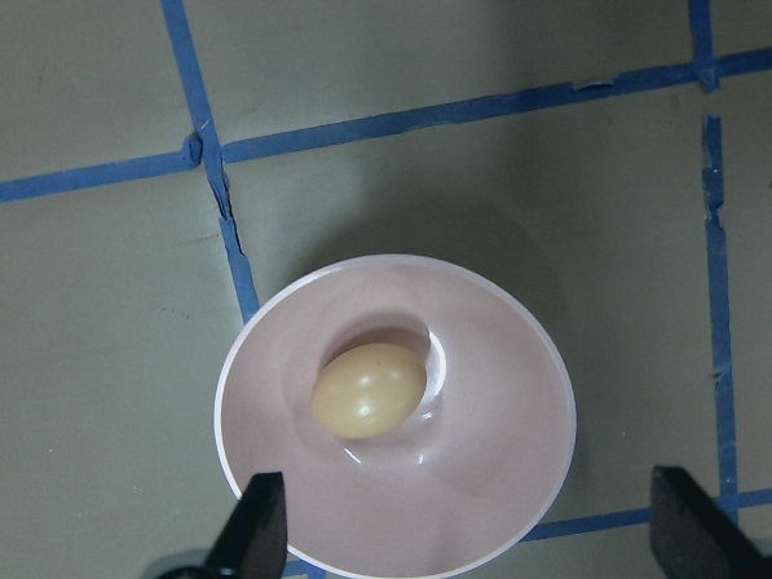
**I need the approach-axis distance from the fingertips to the egg at (367,392).
1. 0.116 m 2. 0.062 m**
1. 0.116 m

**right shift needed to reach the egg at (367,392)?
1. No 2. Yes**
1. No

